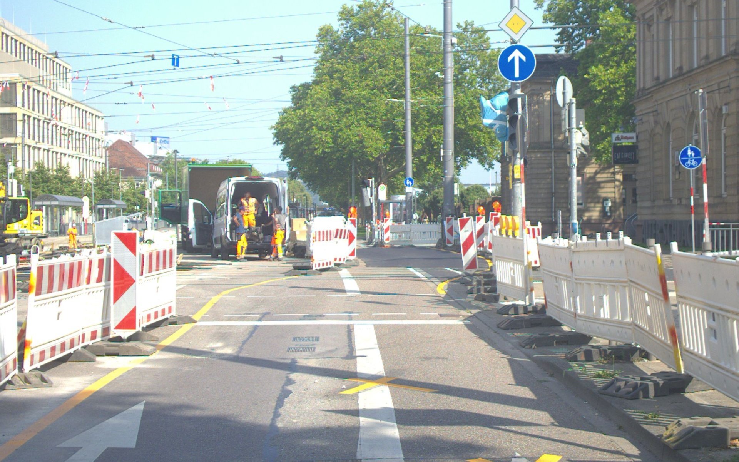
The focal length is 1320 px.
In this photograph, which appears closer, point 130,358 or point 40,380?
point 40,380

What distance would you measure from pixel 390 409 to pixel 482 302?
10329mm

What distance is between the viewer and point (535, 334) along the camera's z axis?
1539cm

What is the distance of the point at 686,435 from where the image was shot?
7763 mm

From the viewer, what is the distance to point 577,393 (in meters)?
10.8

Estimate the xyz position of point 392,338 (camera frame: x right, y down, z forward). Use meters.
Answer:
(0.29, 1.28, 15.18)

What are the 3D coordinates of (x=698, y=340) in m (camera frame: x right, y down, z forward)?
(2.44, 0.83, 9.70)

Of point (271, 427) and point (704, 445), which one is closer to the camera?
point (704, 445)

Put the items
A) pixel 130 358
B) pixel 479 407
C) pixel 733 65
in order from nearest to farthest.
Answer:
pixel 479 407
pixel 130 358
pixel 733 65

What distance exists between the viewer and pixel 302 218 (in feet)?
162

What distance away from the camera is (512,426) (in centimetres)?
904

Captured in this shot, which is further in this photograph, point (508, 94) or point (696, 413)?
point (508, 94)

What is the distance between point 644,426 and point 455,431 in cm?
124

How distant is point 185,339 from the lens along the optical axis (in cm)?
1517

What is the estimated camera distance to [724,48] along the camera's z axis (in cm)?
4247

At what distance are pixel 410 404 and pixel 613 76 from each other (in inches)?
2467

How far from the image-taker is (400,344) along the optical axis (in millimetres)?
14467

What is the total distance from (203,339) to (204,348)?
0.94 meters

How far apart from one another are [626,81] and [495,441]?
6803 centimetres

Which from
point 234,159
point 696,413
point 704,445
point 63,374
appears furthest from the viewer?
point 234,159

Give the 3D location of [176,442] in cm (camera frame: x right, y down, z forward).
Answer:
(-121, 136, 836)

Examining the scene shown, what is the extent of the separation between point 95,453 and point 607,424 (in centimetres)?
358

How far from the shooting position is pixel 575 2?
77359mm
